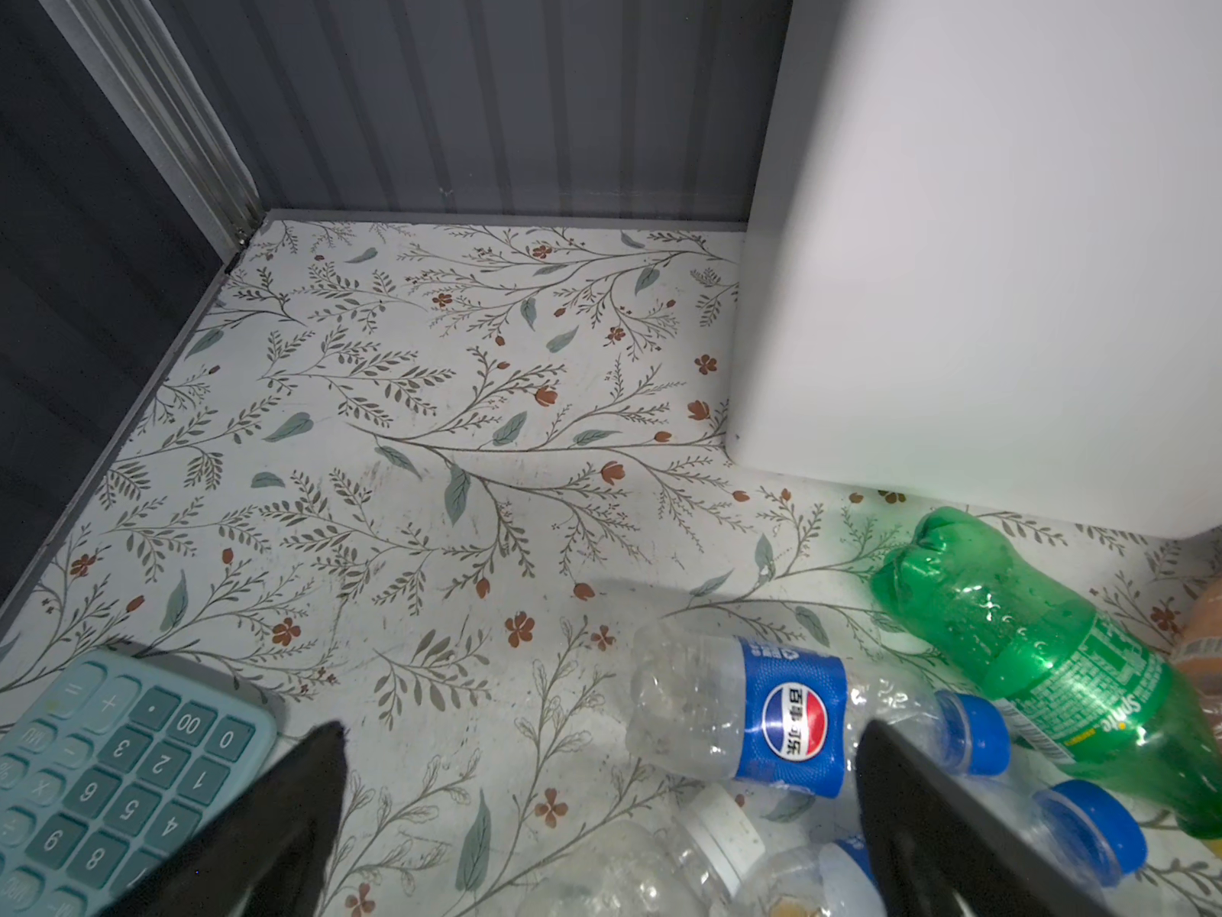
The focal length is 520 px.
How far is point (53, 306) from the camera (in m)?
0.361
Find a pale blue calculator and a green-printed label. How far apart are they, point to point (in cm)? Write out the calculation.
Pale blue calculator: pixel (131, 753), depth ≈ 23.6 cm
Green-printed label: pixel (1098, 695), depth ≈ 20.3 cm
Gap in the image plane ≈ 41.4 cm
Depth gap = 23.6 − 20.3 = 3.3 cm
Total distance = √(gap in the image plane² + depth gap²) = √(41.4² + 3.3²) = 41.5 cm
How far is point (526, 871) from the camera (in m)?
0.225
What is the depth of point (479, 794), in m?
0.240
